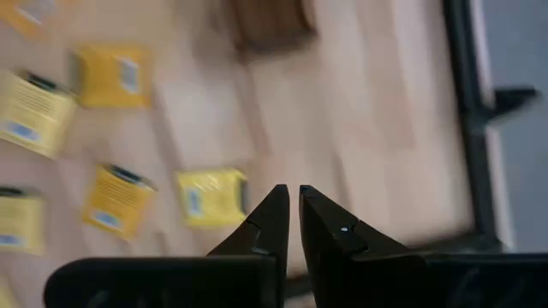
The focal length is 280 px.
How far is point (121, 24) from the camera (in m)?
0.287
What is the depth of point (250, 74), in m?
0.301
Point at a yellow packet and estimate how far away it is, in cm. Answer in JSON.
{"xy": [211, 197], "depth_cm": 31.6}
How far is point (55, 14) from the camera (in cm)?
28.2
